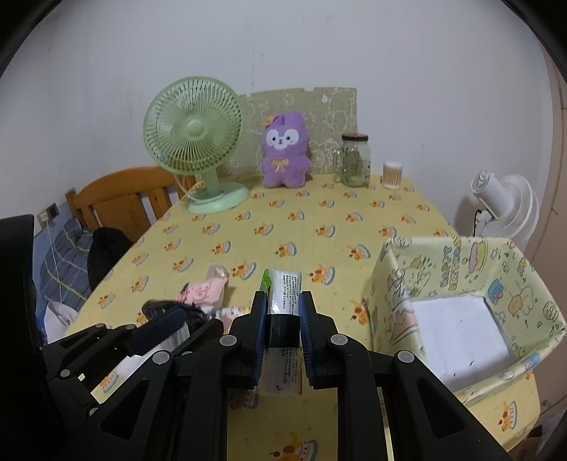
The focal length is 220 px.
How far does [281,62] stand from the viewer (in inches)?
18.51

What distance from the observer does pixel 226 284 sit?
30.1 centimetres

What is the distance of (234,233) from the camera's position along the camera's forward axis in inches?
16.33

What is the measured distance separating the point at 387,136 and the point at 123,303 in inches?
30.24

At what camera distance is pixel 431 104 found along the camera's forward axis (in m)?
0.454

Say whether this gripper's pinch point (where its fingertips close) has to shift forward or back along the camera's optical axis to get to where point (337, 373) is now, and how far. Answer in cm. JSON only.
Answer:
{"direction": "back", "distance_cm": 6.5}

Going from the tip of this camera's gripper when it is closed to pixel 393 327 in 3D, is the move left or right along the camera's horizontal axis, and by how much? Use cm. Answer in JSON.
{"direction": "right", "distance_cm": 7.9}

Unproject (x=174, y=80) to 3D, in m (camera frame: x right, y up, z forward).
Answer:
(-0.351, 0.536, 0.505)

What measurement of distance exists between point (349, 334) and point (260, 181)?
20.93 inches

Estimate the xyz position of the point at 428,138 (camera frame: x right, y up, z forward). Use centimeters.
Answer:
(46.7, 33.4, 52.2)

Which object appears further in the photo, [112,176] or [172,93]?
[112,176]

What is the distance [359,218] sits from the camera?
1.354 ft

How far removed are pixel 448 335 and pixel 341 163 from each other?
18.84 inches

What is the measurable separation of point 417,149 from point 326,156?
1.002 feet

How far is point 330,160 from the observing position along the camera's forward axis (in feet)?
2.062

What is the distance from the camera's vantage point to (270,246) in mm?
367

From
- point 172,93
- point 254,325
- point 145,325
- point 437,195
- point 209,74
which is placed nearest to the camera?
point 254,325

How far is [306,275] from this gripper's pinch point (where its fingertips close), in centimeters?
17.5

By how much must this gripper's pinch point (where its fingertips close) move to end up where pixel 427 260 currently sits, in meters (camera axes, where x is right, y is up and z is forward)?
(0.145, 0.020, 0.055)

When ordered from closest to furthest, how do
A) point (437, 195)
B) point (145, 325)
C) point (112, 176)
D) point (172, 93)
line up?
point (145, 325) → point (172, 93) → point (437, 195) → point (112, 176)

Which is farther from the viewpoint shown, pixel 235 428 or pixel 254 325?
pixel 235 428

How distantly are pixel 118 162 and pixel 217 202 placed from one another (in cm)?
61.3

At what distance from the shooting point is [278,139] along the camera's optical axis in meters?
0.537

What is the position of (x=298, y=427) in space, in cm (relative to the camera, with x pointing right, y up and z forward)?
(1.5, -16.0, 13.9)

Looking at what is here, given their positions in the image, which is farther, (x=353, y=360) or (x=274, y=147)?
(x=274, y=147)

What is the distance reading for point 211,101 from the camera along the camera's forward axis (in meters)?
0.349

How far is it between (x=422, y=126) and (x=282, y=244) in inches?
23.06
